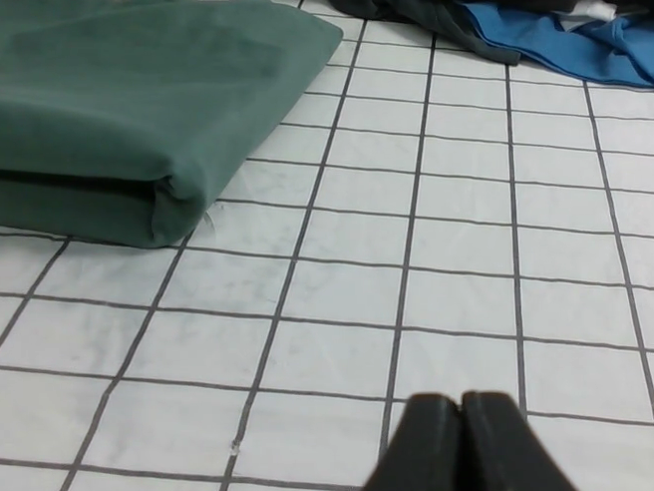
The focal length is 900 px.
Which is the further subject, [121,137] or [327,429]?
[121,137]

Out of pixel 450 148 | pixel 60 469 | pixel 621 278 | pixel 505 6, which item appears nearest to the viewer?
pixel 60 469

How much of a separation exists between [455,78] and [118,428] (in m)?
0.298

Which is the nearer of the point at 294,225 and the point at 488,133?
the point at 294,225

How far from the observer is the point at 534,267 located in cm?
36.3

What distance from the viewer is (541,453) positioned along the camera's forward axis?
0.096m

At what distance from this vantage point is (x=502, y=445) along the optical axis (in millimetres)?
97

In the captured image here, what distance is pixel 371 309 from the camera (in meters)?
0.344

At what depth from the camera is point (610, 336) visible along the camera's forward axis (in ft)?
1.071

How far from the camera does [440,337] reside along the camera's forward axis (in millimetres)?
329

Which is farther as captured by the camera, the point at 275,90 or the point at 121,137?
the point at 275,90

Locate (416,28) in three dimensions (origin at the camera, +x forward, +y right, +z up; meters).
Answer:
(0.573, 0.057, 0.139)

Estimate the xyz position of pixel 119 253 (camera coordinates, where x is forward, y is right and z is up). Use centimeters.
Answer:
(37.7, -8.3, -0.3)

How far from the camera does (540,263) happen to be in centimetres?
36.4

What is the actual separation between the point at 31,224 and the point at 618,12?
1.196 feet

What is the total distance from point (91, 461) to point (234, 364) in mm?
56

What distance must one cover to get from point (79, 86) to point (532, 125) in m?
0.224

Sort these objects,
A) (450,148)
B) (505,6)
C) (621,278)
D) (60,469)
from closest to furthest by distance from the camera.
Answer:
(60,469) < (621,278) < (450,148) < (505,6)

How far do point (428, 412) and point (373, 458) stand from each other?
0.182m

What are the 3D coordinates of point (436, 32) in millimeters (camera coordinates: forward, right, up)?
(565, 69, 135)

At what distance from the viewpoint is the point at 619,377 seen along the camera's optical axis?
30.9 cm

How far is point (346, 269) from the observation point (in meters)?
0.365

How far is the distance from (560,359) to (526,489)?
0.786 feet
